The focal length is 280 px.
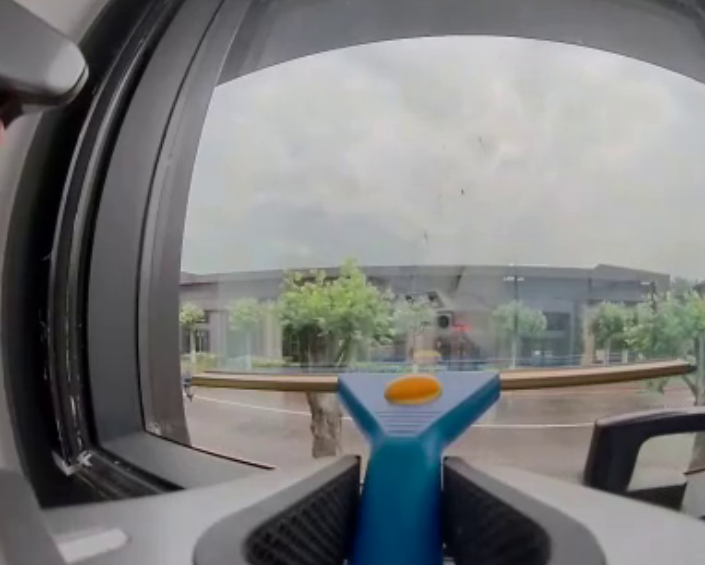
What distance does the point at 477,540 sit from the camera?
57 mm

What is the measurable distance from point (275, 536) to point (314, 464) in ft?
0.11

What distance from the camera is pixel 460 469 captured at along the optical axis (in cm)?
7.4

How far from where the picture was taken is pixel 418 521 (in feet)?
0.23

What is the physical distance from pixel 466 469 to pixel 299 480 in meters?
0.05

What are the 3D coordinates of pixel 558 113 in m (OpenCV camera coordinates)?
(1.084, -0.996, 1.202)

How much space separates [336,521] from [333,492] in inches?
0.49

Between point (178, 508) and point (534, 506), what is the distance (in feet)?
0.28

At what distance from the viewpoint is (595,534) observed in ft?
0.10

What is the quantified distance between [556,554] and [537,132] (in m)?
1.75

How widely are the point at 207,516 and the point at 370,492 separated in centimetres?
5.5

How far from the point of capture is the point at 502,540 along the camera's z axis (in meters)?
0.05

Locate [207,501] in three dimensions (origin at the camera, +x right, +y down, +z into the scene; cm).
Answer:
(-3.8, 5.2, 5.4)

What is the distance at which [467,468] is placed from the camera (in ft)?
0.24

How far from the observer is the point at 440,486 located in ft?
0.27

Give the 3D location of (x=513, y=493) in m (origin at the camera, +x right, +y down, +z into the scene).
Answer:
(0.040, 0.054, 0.051)

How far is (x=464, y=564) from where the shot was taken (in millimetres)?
59

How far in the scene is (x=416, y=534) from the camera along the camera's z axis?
66 millimetres
